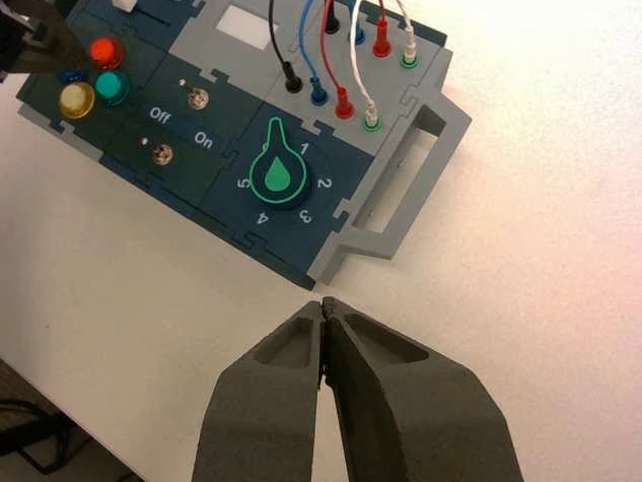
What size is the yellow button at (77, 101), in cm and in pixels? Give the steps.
Actual span ≈ 3.0 cm
Edge pixels: (77, 82), (77, 119)
Span in the image = 119 − 82 = 37 px
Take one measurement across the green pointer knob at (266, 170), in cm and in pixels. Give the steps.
Actual span ≈ 3.9 cm
Edge pixels: (249, 181), (298, 153)
Span in the image = √((298 − 249)² + (181 − 153)²) = 56 px
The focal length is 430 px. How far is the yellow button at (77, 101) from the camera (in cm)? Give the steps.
Distance from the camera = focal length × actual span ÷ span in the image = 430 × 3.0 ÷ 37 = 34.9 cm
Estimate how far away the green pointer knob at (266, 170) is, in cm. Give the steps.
Distance from the camera = focal length × actual span ÷ span in the image = 430 × 3.9 ÷ 56 = 29.9 cm
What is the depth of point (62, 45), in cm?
29.7
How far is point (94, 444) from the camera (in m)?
0.725
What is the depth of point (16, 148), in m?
0.478
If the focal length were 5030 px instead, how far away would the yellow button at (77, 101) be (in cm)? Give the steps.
Distance from the camera = focal length × actual span ÷ span in the image = 5030 × 3.0 ÷ 37 = 407.8 cm
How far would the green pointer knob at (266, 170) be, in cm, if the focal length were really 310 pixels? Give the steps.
Distance from the camera = focal length × actual span ÷ span in the image = 310 × 3.9 ÷ 56 = 21.6 cm
